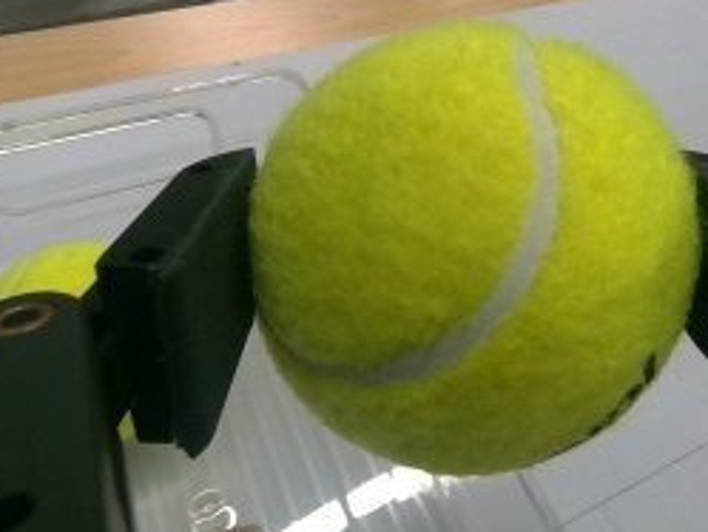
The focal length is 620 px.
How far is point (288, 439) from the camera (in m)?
0.226
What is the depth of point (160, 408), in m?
0.080
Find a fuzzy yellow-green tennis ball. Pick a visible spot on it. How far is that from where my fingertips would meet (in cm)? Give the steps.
Where the fingertips would meet: at (450, 220), depth ≈ 10.8 cm
Fuzzy yellow-green tennis ball: at (476, 226), depth ≈ 7.7 cm
Ahead = object depth - fingertip depth = 7.7 - 10.8 = -3.1 cm
Right of the fingertips ≈ 0.2 cm
Down from the fingertips ≈ 0.2 cm
Total distance = sqrt(ahead^2 + right^2 + down^2) = sqrt((-3.1)^2 + 0.2^2 + 0.2^2) = 3.1 cm
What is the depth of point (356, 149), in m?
0.083
